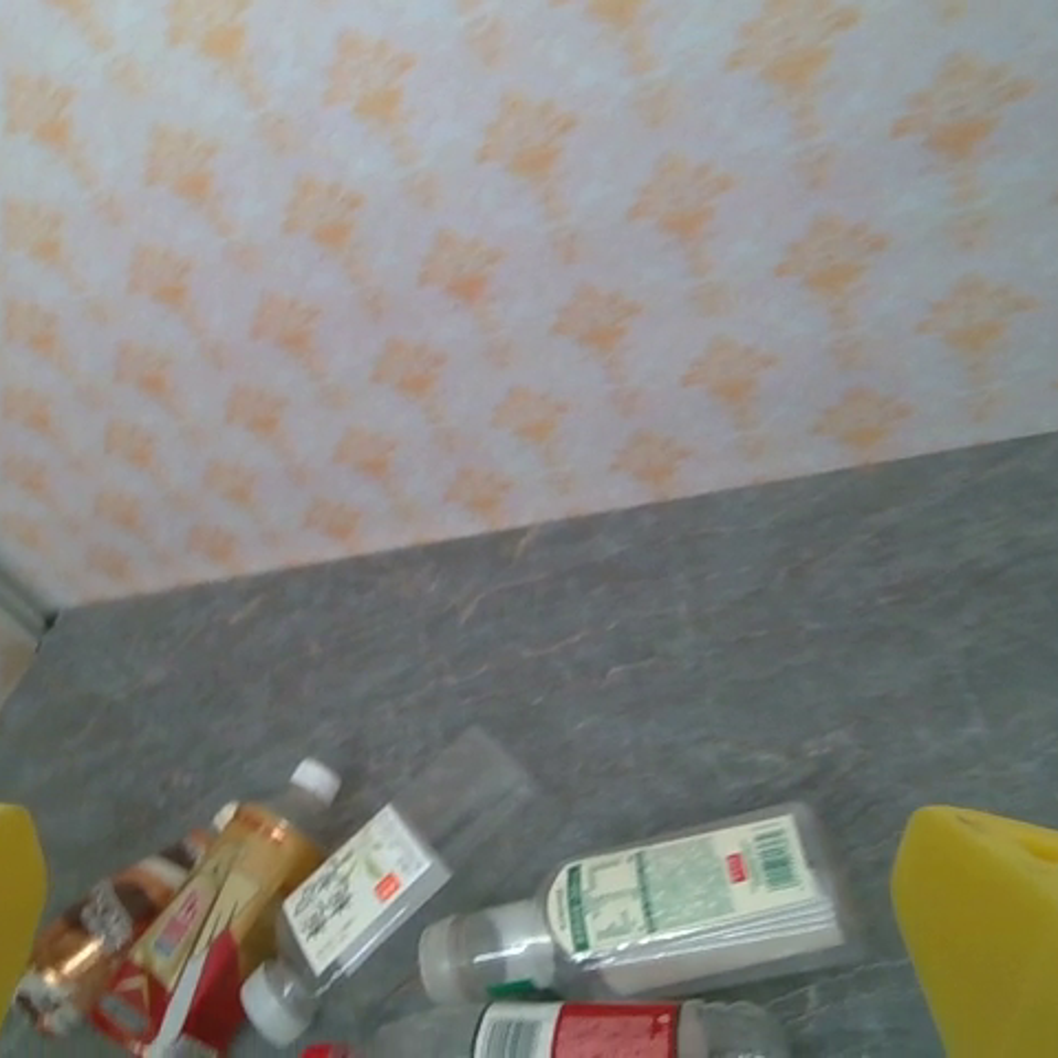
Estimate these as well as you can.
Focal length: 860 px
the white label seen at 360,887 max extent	8.3 cm
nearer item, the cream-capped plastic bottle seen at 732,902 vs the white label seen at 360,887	the cream-capped plastic bottle
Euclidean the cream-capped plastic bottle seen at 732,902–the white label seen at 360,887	20.2 cm
